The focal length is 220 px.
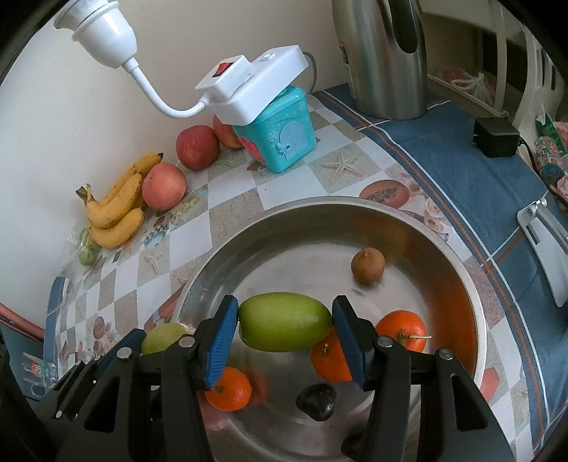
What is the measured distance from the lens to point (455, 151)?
182mm

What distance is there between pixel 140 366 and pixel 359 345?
0.089m

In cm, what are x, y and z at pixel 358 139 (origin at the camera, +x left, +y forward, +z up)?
(-9.5, 23.8, 13.1)

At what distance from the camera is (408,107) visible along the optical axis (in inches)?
8.74

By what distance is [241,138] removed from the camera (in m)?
0.239

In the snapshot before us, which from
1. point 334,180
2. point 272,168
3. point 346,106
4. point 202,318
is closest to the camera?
point 202,318

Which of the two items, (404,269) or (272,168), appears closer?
(404,269)

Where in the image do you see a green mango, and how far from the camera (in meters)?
[284, 321], 0.110 meters

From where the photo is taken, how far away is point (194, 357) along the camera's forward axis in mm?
71

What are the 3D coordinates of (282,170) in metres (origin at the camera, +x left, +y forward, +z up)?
(0.001, 0.247, 0.087)

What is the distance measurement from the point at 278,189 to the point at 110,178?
1.284 feet

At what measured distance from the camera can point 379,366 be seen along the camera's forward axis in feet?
0.218

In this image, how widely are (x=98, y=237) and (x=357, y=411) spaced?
461 mm

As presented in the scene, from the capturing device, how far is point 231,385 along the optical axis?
128 millimetres

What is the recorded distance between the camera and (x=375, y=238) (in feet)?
0.519

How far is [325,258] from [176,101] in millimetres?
365

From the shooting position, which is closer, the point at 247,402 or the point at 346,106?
the point at 247,402

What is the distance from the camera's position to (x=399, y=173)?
193 mm
